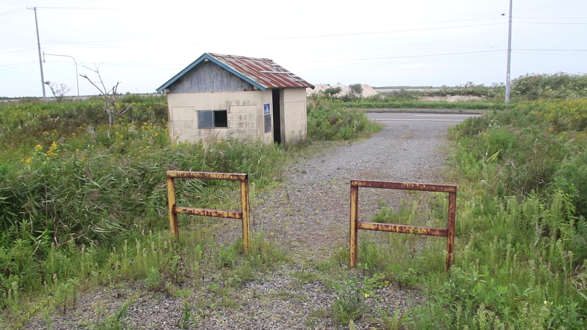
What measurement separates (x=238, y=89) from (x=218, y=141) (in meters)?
2.19

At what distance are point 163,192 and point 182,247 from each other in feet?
6.47

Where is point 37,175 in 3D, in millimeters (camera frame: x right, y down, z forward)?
(-3539, 146, 6367)

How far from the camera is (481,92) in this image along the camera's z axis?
38219 mm

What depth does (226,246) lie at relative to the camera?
19.3 ft

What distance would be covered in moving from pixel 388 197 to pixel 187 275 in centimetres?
441

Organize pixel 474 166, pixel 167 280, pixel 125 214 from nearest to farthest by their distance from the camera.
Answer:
1. pixel 167 280
2. pixel 125 214
3. pixel 474 166

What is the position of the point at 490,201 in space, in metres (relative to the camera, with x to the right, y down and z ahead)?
(2.98, 0.55, 6.98)

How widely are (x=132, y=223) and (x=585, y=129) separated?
41.7 feet

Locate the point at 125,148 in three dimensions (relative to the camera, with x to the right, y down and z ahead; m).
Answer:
(-3.47, -0.35, 9.52)

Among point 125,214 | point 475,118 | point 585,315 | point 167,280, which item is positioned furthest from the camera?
point 475,118

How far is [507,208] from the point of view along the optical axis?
6.36m

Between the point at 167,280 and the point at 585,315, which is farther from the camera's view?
the point at 167,280

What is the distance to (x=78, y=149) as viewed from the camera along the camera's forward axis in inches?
392

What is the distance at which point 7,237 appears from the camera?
5.64 m

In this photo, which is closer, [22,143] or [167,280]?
[167,280]

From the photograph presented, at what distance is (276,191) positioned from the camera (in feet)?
29.2

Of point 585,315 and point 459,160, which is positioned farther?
point 459,160

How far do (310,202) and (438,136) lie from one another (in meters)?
11.2

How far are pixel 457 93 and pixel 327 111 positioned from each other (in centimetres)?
2193

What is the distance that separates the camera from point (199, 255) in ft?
17.2

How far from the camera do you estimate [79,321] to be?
4082 mm

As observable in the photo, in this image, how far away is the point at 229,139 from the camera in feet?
38.0
